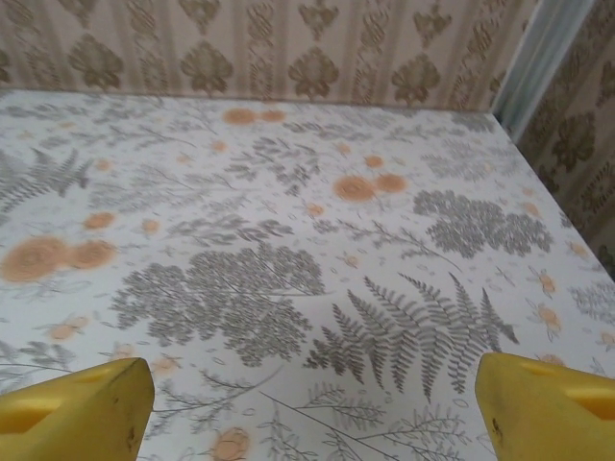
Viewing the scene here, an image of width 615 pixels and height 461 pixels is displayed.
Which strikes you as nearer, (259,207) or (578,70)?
(259,207)

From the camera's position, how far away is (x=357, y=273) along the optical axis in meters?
0.306

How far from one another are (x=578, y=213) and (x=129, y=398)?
493 mm

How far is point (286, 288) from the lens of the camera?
0.954 ft

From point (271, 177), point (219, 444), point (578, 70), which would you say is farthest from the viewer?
point (578, 70)

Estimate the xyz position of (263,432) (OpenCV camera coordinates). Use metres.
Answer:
(-0.027, 0.119, 0.219)

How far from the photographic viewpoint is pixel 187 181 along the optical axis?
14.55 inches

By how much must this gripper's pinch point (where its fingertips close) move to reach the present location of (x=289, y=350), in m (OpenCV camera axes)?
(-0.015, 0.046, 0.162)

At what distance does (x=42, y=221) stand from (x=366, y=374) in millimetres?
296

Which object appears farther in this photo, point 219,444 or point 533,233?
point 533,233

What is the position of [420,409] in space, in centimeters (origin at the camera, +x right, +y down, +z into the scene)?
(6.9, 11.3, 23.4)

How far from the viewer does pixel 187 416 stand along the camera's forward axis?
0.727ft

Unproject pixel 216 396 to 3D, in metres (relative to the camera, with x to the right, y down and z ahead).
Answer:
(-0.058, 0.103, 0.231)

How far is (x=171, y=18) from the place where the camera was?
45.2 centimetres

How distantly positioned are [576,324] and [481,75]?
371 millimetres

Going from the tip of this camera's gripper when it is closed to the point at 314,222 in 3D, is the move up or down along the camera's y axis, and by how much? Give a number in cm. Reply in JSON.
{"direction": "up", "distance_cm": 4.3}

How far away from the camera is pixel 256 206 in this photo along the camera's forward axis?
1.156 ft

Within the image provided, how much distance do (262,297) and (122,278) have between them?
0.358ft

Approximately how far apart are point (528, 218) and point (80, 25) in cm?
55.7

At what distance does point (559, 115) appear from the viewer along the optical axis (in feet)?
1.528

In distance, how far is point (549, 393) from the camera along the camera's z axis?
0.223ft

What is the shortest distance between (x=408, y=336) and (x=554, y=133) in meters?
0.376

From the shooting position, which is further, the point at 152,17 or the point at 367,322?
the point at 152,17

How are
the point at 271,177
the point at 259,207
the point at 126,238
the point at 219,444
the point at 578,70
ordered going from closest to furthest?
the point at 219,444 → the point at 126,238 → the point at 259,207 → the point at 271,177 → the point at 578,70

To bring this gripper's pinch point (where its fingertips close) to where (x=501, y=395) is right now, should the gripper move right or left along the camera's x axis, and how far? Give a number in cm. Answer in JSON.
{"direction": "right", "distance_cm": 4.1}

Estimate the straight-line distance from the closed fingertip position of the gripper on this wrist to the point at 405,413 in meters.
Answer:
0.170

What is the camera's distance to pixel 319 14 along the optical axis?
1.496ft
